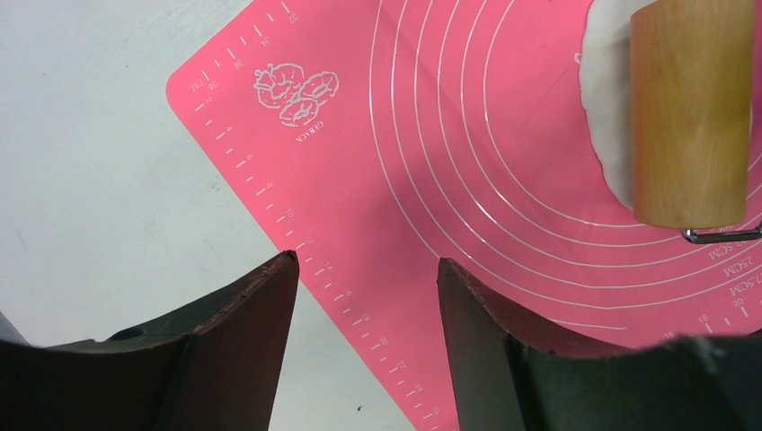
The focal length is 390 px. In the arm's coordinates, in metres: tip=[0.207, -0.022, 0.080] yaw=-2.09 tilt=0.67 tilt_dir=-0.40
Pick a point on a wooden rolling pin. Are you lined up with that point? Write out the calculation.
Wooden rolling pin: pixel (691, 36)
Where the gripper would land, going straight down: (384, 221)
Error right in the image ≈ 0.124 m
Error up in the image ≈ 0.087 m
Image right, in the arm's axes = (cos(yaw), sin(yaw)) = (cos(-2.09), sin(-2.09)) = (-0.496, -0.868)
Image up, in the arm's axes = (-sin(yaw), cos(yaw)) = (0.868, -0.496)
Move = error right × image right + error up × image up = 0.124 × (-0.496, -0.868) + 0.087 × (0.868, -0.496) = (0.014, -0.151) m
Goal = tip + move = (0.207, -0.022) + (0.014, -0.151) = (0.221, -0.173) m
Distance to move = √(0.014² + (-0.151)²) = 0.152 m
Lined up (within 0.02 m)? 0.152 ≥ 0.02, so no
